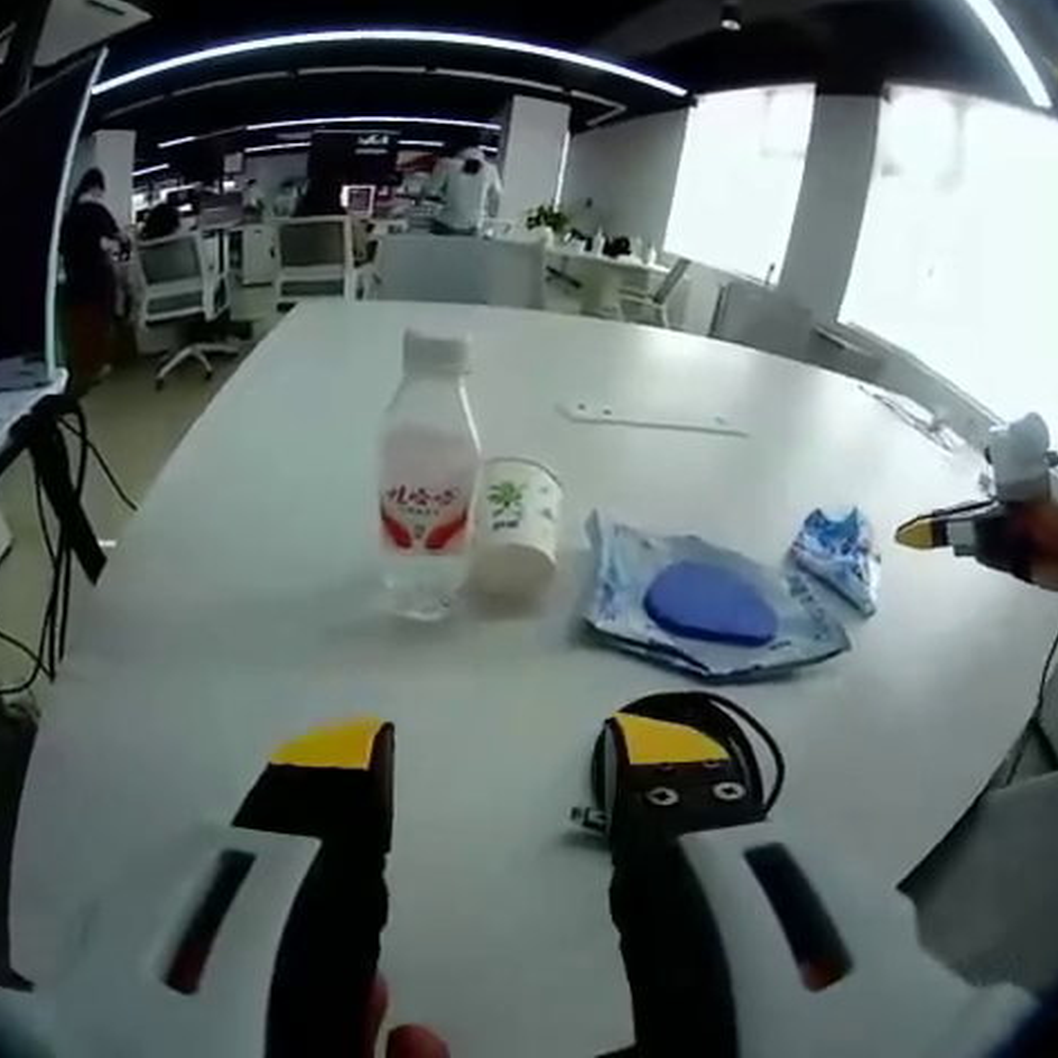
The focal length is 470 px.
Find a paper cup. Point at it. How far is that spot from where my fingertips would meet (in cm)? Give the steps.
Where the fingertips would meet: pixel (491, 699), depth ≈ 12.4 cm
Paper cup: pixel (518, 507), depth ≈ 30.5 cm
Forward = object depth - fingertip depth = 30.5 - 12.4 = 18.1 cm
Right of the fingertips ≈ 1.5 cm
Down from the fingertips ≈ -5.6 cm
Distance = √(forward² + right² + down²) = √(18.1² + 1.5² + (-5.6)²) = 19.0 cm
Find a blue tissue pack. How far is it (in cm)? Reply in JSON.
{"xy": [633, 554], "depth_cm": 35.2}
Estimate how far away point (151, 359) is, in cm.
261.1
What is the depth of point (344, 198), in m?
2.627
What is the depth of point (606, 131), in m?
4.586
